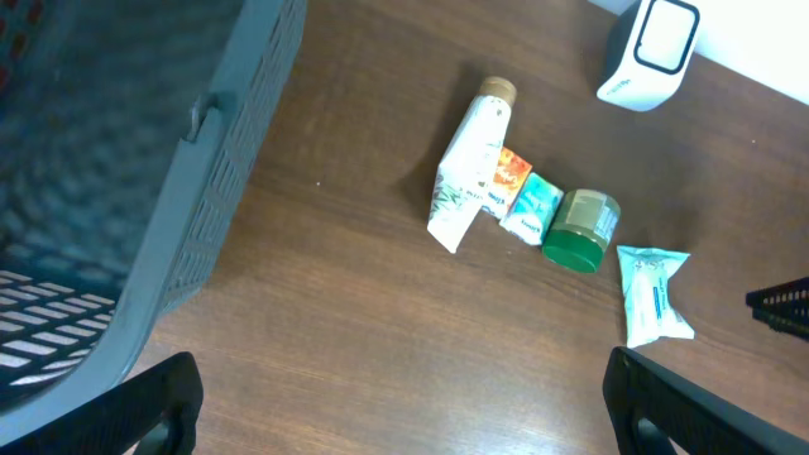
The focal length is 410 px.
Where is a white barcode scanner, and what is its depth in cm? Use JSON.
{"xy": [655, 30], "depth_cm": 50.6}
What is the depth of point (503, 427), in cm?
48.0
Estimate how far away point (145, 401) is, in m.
0.077
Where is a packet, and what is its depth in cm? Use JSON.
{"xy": [650, 264], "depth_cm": 52.8}
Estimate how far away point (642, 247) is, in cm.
55.1
